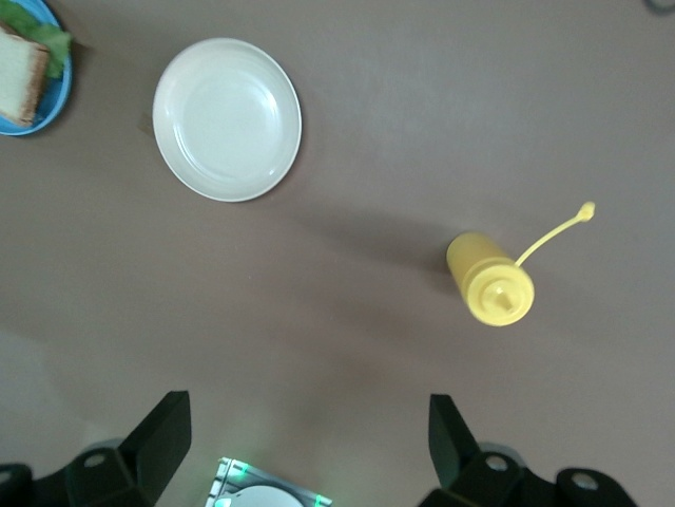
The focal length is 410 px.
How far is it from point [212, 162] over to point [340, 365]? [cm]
Point [340, 365] lies at a distance from point [212, 162] of about 34 centimetres.

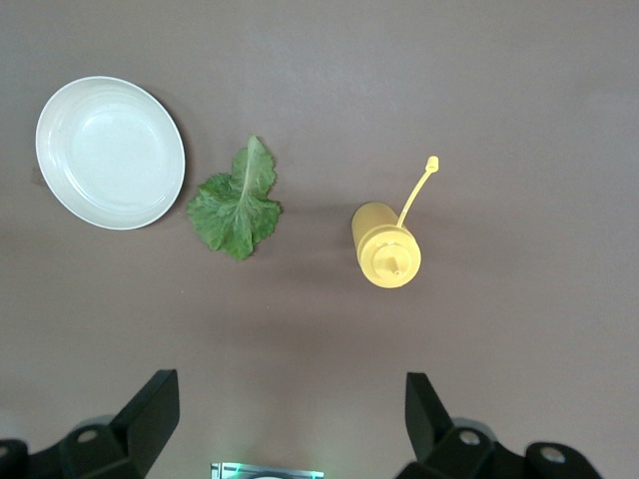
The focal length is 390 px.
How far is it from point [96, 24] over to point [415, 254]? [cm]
Point [415, 254] lies at a distance from point [96, 24] of about 49 centimetres.

